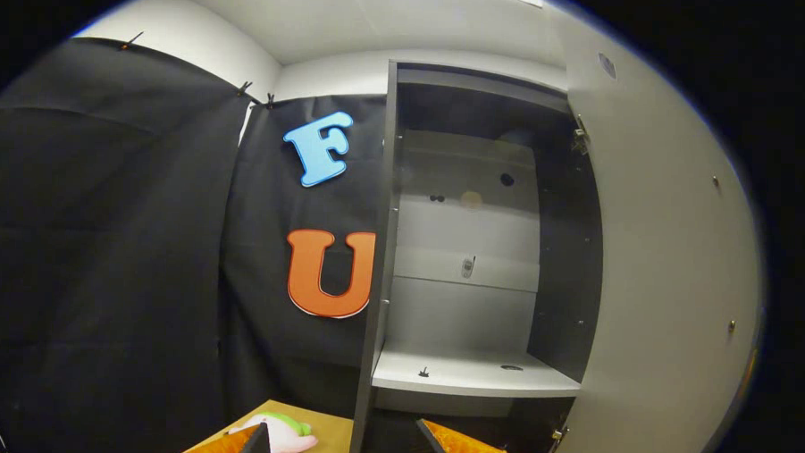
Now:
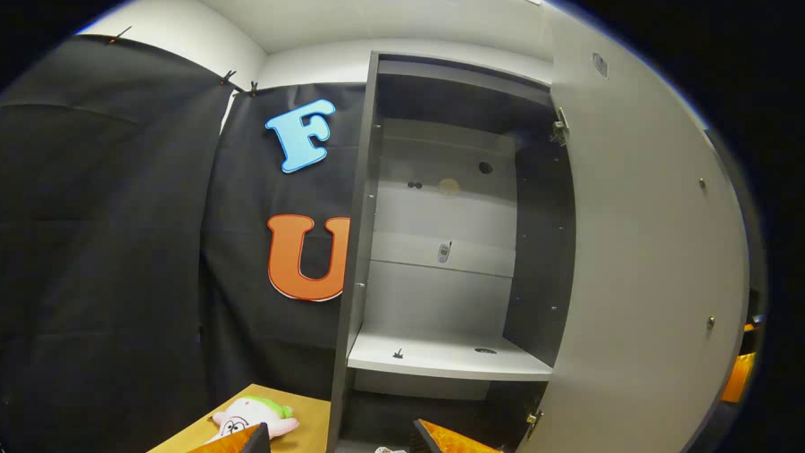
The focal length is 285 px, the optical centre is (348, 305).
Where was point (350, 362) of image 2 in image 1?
[374, 380]
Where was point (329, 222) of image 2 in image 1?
[349, 237]
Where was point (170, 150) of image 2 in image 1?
[188, 162]
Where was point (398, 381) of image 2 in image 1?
[421, 399]
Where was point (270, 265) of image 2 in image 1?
[289, 281]
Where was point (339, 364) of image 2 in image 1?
[362, 382]
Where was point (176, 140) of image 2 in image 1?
[194, 152]
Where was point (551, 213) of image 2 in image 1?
[576, 225]
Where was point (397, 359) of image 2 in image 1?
[422, 377]
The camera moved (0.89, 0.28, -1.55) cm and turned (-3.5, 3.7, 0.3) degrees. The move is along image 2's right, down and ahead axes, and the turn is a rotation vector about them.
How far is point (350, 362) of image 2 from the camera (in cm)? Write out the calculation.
In image 1: (374, 380)
Lens distortion: too large to triangulate
Depth ≈ 39.1 cm
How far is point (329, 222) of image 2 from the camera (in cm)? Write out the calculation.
In image 1: (349, 237)
Lens distortion: too large to triangulate
Depth ≈ 84.1 cm
